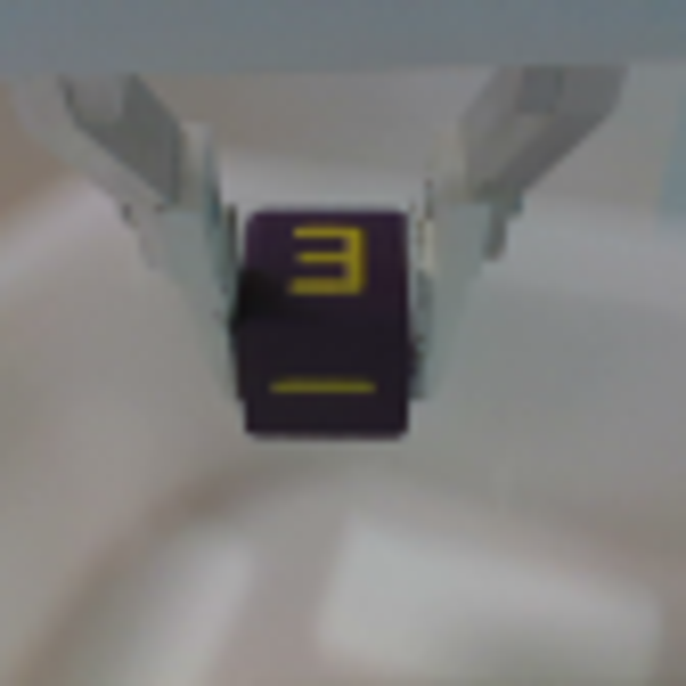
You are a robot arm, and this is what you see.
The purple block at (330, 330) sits 6.6 in from the camera.
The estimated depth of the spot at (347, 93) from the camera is 12.0 in.
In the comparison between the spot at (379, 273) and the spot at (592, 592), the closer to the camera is the spot at (379, 273).
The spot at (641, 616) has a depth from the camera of 9.5 in.
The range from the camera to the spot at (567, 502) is 9.7 in.
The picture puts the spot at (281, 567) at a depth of 9.9 in.
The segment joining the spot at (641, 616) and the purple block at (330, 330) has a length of 5.3 in.
